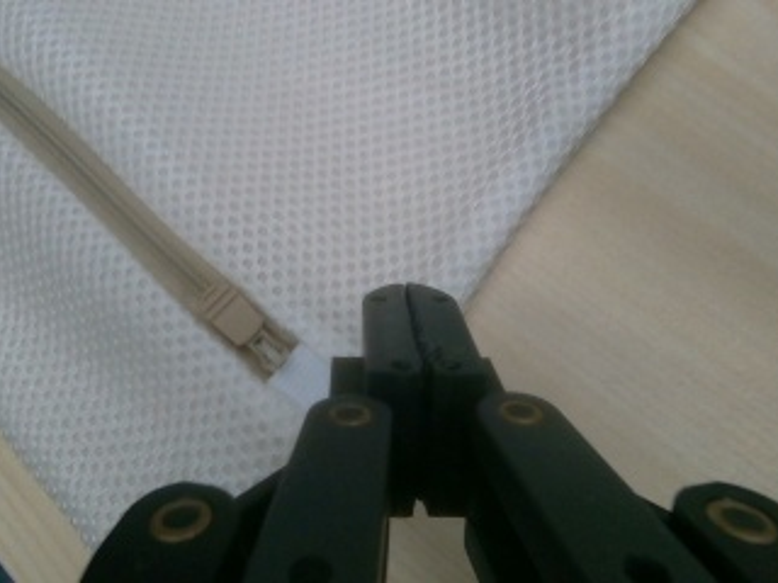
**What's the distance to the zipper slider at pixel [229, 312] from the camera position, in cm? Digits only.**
14.4

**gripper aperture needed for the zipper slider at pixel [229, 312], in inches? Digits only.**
0.4

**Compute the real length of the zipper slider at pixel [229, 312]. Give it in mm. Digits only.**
29

